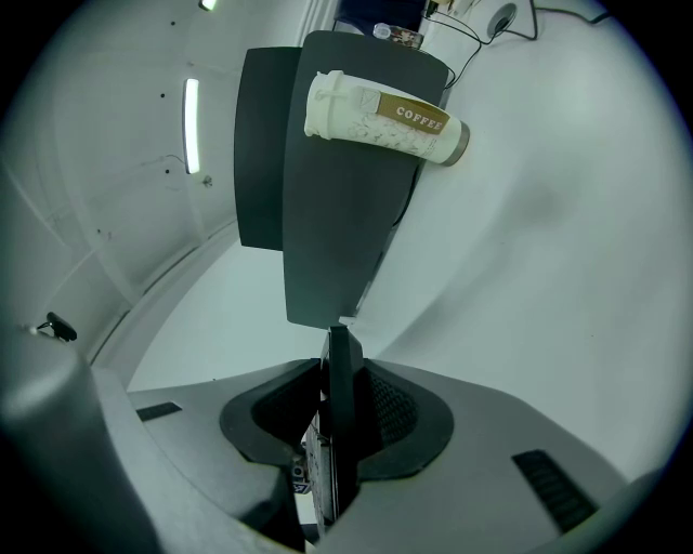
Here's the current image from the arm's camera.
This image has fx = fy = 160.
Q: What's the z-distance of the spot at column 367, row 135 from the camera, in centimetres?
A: Close to 16.1cm.
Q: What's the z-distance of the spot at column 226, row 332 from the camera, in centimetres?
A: Close to 124.1cm.
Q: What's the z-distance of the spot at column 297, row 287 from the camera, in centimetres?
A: Close to 48.1cm.
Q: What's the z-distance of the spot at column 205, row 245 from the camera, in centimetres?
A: Close to 239.0cm.
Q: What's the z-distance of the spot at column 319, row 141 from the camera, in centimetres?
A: Close to 23.6cm.
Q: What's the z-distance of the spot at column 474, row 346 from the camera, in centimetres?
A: Close to 11.2cm.
